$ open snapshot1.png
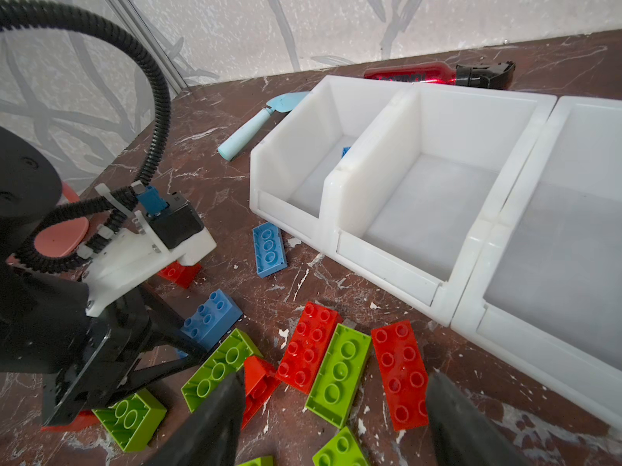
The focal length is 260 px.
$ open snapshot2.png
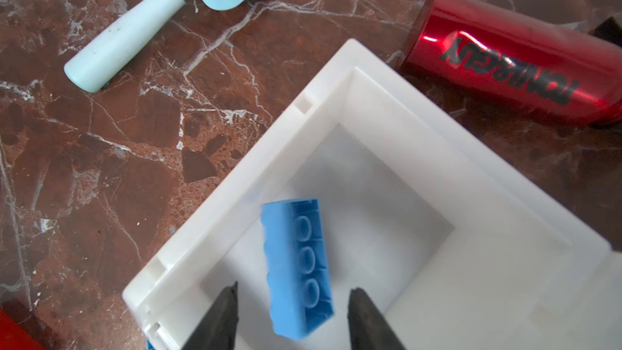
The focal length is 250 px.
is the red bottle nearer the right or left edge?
right
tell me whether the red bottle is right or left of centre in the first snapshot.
right
